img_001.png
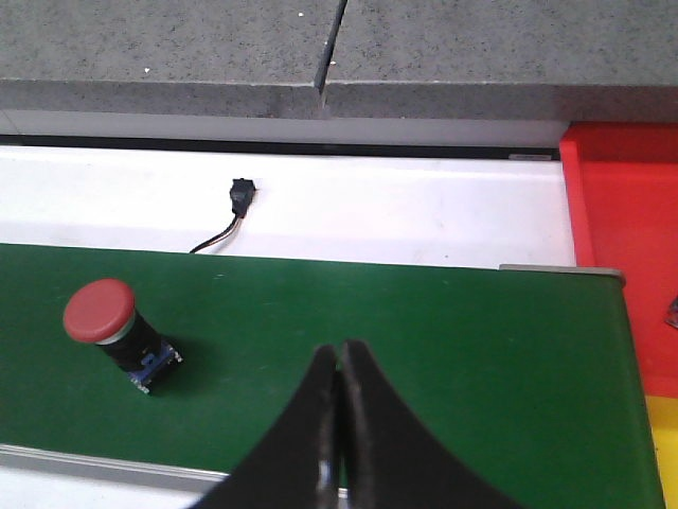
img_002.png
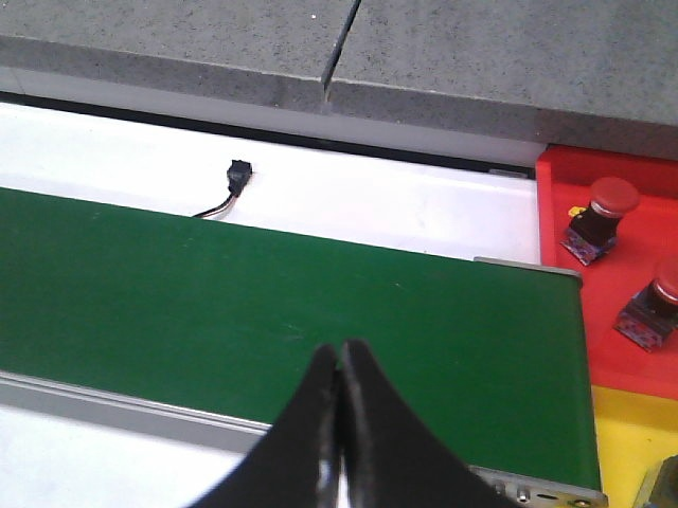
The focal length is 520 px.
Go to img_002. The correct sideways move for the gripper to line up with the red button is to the right.
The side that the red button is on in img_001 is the left.
